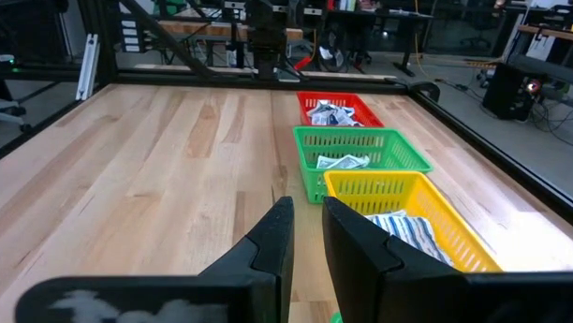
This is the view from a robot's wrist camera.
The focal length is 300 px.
the yellow bin @ (400,226) z-depth	29.9 centimeters.
which nearer the spot at (503,101) vs the red bin @ (330,113)	The red bin @ (330,113).
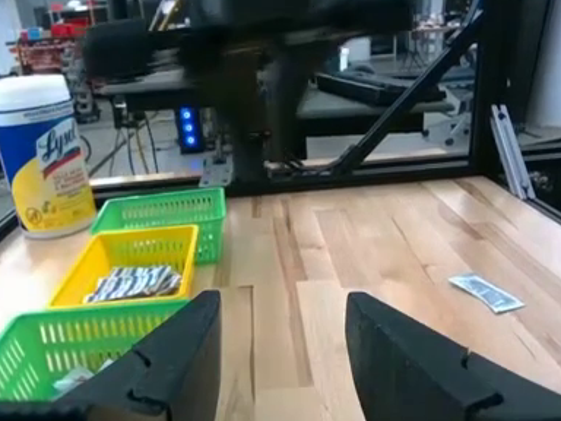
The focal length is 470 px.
the spot at (215,256) z-depth	58.9 centimeters.
which nearer the spot at (354,230) vs the spot at (313,301)	The spot at (313,301).
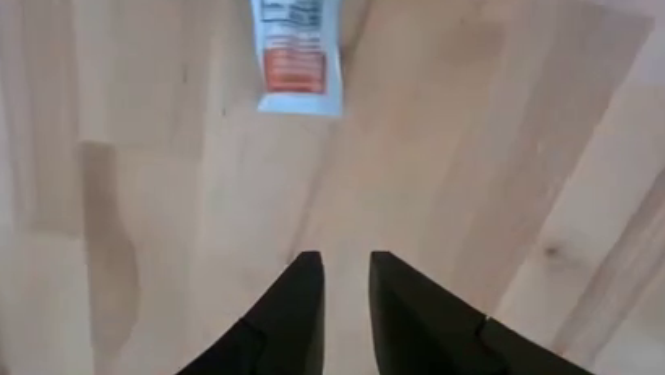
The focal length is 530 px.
the flat white paper packet @ (292,0) z-depth	15.6 centimeters.
which nearer the spot at (166,4) vs the spot at (180,203)	The spot at (166,4).
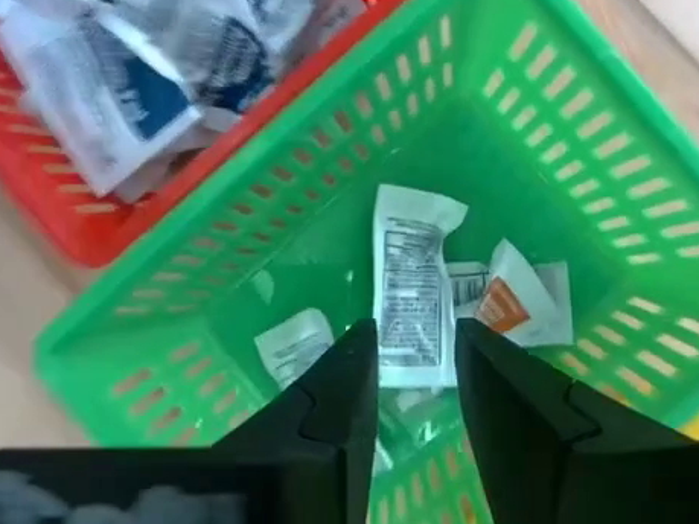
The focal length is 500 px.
the spot at (119,191) z-depth	14.2 centimeters.
which nearer the spot at (6,367) vs the white strip packet @ (414,287)	The white strip packet @ (414,287).
